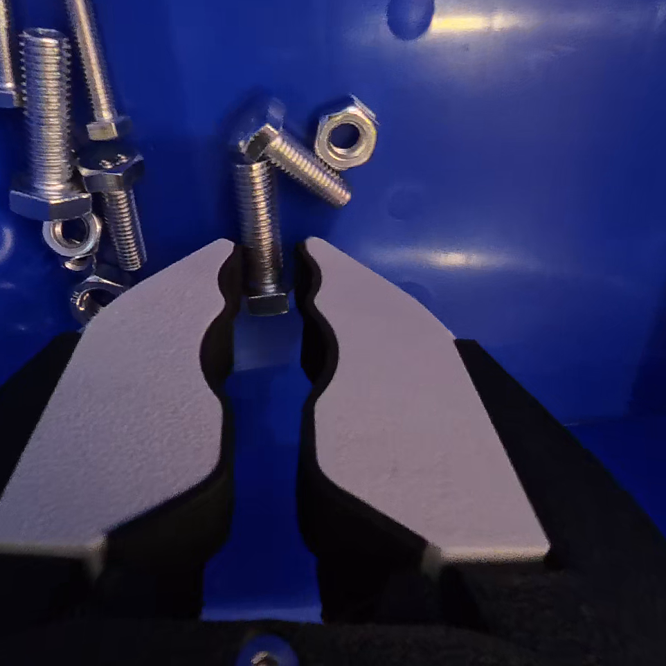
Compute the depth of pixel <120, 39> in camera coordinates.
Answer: 10.8 cm
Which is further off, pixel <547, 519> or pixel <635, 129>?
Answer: Pixel <635, 129>
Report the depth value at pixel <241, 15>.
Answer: 10.9 cm
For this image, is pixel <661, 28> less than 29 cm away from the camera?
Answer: Yes
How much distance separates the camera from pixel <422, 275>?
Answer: 15.5 cm
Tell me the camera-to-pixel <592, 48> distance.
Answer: 12.4 cm
